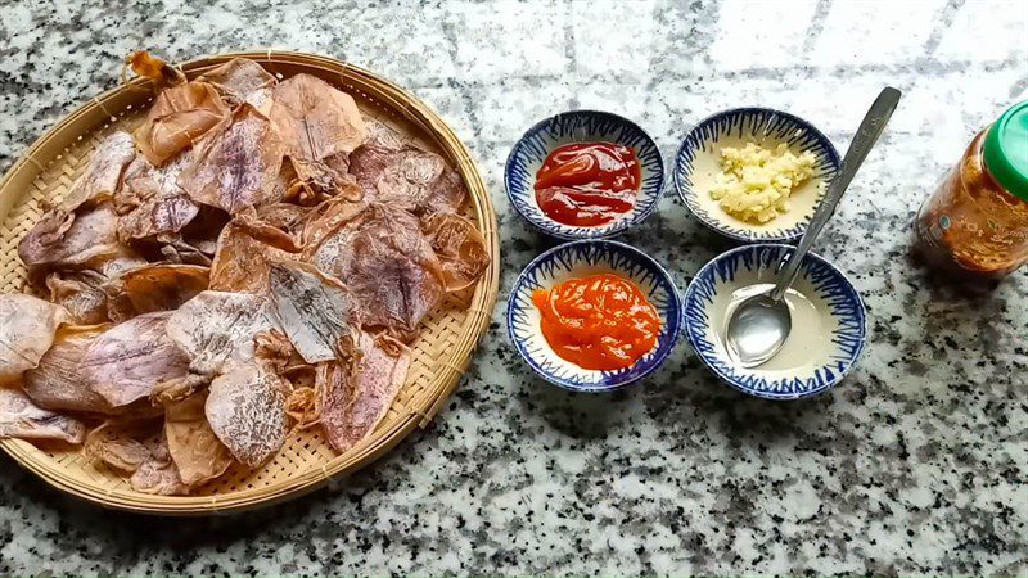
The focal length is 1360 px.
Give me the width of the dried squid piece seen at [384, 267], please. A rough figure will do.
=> Approximately 2in.
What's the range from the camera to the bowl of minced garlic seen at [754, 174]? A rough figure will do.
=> Approximately 29in.
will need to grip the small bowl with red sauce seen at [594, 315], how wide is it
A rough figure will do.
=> Approximately 4in.
